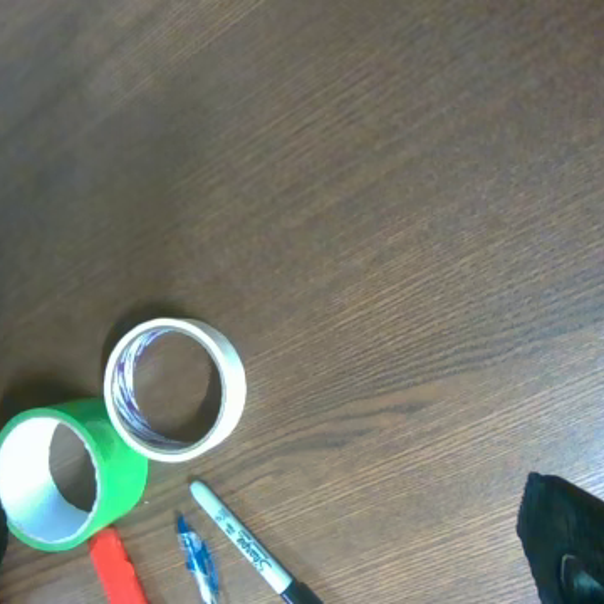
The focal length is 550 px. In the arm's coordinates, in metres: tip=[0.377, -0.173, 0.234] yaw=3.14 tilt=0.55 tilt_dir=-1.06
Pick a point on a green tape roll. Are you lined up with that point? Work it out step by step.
Green tape roll: at (54, 527)
Spot straight below the gripper: (384, 375)
Error right in the image ≈ -0.210 m
Error up in the image ≈ -0.104 m
Image right, in the arm's axes = (cos(yaw), sin(yaw)) = (cos(3.14), sin(3.14)) = (-1.000, 0.002)
Image up, in the arm's axes = (-sin(yaw), cos(yaw)) = (-0.002, -1.000)
Move = error right * image right + error up * image up = -0.210 * (-1.000, 0.002) + (-0.104) * (-0.002, -1.000) = (0.210, 0.104) m
New position = tip + move = (0.377, -0.173) + (0.210, 0.104) = (0.587, -0.069) m
Length of the move = sqrt(0.210^2 + 0.104^2) = 0.234 m
Lined up (within 0.02 m)? 0.234 >= 0.02, so no
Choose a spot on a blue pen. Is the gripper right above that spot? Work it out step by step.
Blue pen: at (198, 559)
Spot straight below the gripper: (384, 375)
Error right in the image ≈ -0.118 m
Error up in the image ≈ -0.123 m
Image right, in the arm's axes = (cos(yaw), sin(yaw)) = (cos(3.14), sin(3.14)) = (-1.000, 0.002)
Image up, in the arm's axes = (-sin(yaw), cos(yaw)) = (-0.002, -1.000)
Move = error right * image right + error up * image up = -0.118 * (-1.000, 0.002) + (-0.123) * (-0.002, -1.000) = (0.118, 0.123) m
New position = tip + move = (0.377, -0.173) + (0.118, 0.123) = (0.495, -0.050) m
Length of the move = sqrt(0.118^2 + 0.123^2) = 0.170 m
Lined up (within 0.02 m)? 0.170 >= 0.02, so no
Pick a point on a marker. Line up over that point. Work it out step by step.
Marker: at (277, 572)
Spot straight below the gripper: (384, 375)
Error right in the image ≈ -0.064 m
Error up in the image ≈ -0.122 m
Image right, in the arm's axes = (cos(yaw), sin(yaw)) = (cos(3.14), sin(3.14)) = (-1.000, 0.002)
Image up, in the arm's axes = (-sin(yaw), cos(yaw)) = (-0.002, -1.000)
Move = error right * image right + error up * image up = -0.064 * (-1.000, 0.002) + (-0.122) * (-0.002, -1.000) = (0.064, 0.122) m
New position = tip + move = (0.377, -0.173) + (0.064, 0.122) = (0.441, -0.051) m
Length of the move = sqrt(0.064^2 + 0.122^2) = 0.138 m
Lined up to begin with (within 0.02 m)? 0.138 >= 0.02, so no
